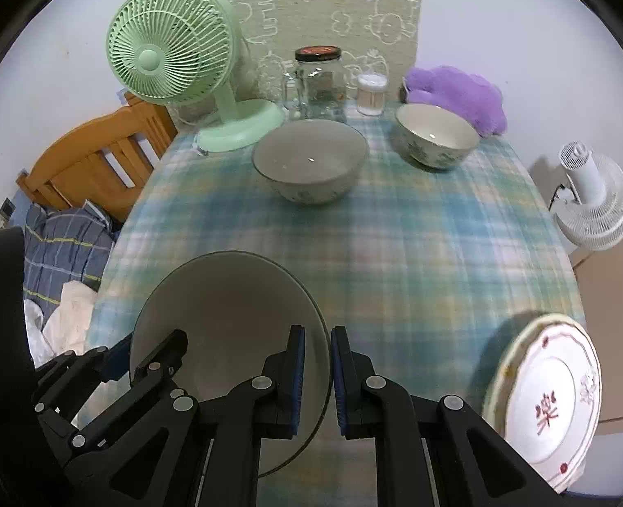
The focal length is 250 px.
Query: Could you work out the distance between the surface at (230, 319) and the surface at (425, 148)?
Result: Roughly 288 mm
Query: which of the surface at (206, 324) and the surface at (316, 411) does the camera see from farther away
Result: The surface at (206, 324)
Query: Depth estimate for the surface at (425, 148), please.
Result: Roughly 274 mm
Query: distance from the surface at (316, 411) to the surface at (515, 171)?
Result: Roughly 488 mm
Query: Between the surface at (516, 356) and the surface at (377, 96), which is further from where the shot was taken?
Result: The surface at (377, 96)
